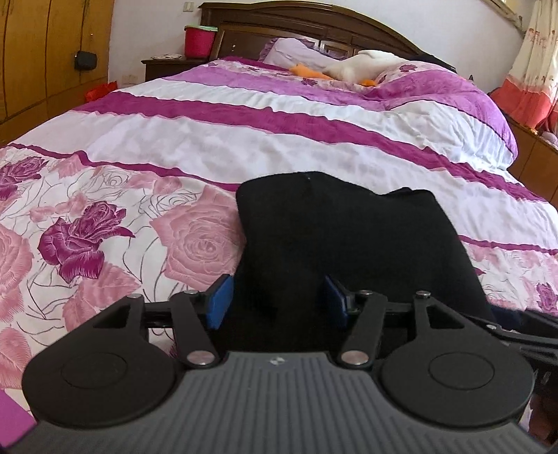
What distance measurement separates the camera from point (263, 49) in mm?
1601

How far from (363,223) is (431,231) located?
60 mm

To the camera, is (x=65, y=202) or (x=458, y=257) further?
(x=65, y=202)

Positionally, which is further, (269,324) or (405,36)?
(405,36)

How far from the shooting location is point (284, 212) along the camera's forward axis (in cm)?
18.2

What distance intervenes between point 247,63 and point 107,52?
1.492 m

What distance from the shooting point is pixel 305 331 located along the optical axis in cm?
12.5

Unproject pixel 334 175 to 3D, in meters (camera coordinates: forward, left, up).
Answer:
(0.352, -0.077, 0.061)

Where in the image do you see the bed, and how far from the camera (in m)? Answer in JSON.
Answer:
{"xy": [243, 147], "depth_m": 0.360}

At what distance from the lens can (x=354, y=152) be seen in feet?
1.342

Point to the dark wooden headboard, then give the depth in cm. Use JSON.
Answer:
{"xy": [314, 21], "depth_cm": 153.9}

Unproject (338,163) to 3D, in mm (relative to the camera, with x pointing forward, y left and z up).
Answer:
(377, -89, 83)

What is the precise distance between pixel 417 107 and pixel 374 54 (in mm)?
789

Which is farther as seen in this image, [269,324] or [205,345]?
[269,324]

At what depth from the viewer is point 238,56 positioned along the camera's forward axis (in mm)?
1622

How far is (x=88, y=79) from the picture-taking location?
5.082ft

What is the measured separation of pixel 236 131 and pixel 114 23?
95.94 inches

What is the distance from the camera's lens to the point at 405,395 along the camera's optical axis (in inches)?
1.69

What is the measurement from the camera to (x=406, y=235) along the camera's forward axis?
17.4cm
